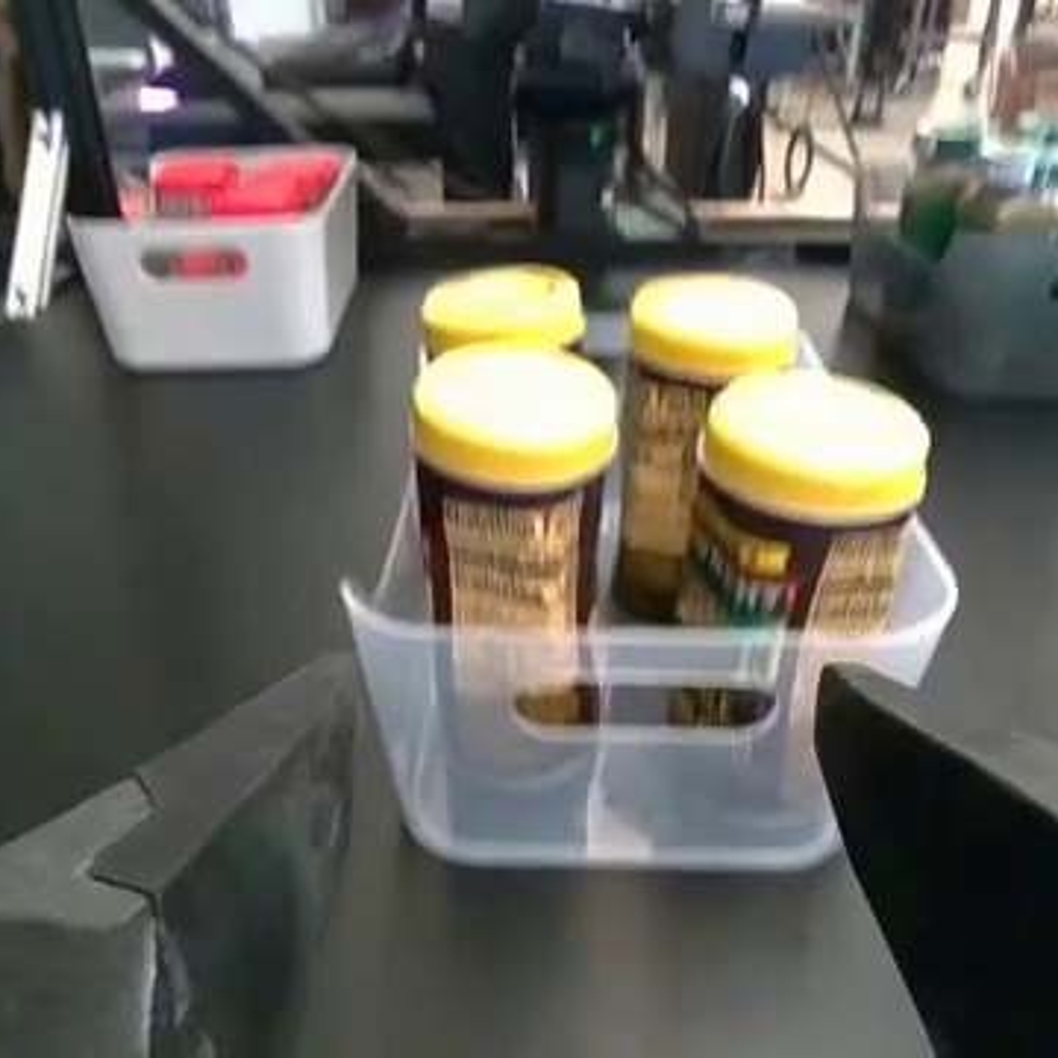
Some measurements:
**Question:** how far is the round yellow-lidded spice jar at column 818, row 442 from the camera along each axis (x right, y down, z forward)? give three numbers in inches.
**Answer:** (2.8, -0.8, 8.6)

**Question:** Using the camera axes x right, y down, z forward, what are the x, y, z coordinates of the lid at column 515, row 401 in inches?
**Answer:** (0.1, -1.3, 9.1)

